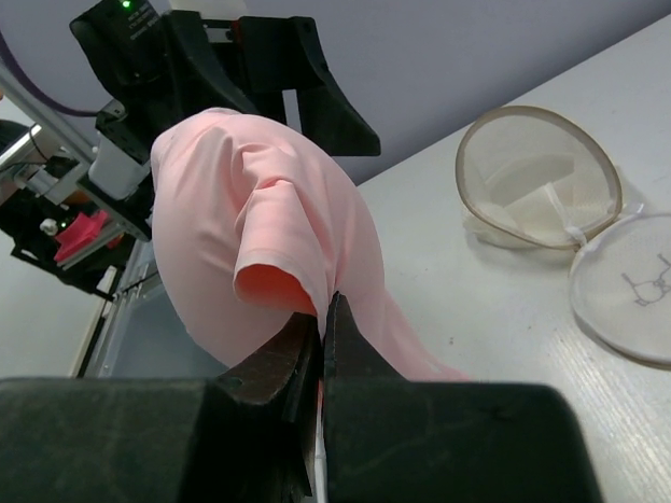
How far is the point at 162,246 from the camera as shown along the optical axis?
6.10 inches

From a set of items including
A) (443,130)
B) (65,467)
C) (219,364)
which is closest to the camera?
(65,467)

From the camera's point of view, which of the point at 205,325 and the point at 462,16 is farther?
the point at 462,16

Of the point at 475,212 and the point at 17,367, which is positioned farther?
the point at 17,367

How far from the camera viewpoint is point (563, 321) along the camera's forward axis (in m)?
0.423

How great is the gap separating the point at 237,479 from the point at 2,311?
2.595 meters

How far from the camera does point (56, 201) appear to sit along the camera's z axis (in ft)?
2.677

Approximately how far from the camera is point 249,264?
120 millimetres

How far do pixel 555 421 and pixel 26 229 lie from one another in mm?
1730

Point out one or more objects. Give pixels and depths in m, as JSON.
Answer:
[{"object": "fabric", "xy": [259, 199], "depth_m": 0.133}, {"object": "bag", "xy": [537, 177], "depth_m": 0.502}]

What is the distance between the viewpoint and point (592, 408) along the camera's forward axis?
14.19 inches

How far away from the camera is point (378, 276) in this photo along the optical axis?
0.173 meters

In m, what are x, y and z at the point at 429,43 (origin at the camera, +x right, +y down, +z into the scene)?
(0.153, -0.340, 0.684)

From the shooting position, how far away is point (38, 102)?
2.125 ft

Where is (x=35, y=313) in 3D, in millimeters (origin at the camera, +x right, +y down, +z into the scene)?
(-1554, 323, 2188)

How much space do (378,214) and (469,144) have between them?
9.33 inches

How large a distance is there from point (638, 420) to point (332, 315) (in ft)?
1.154

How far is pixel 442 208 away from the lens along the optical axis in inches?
24.82
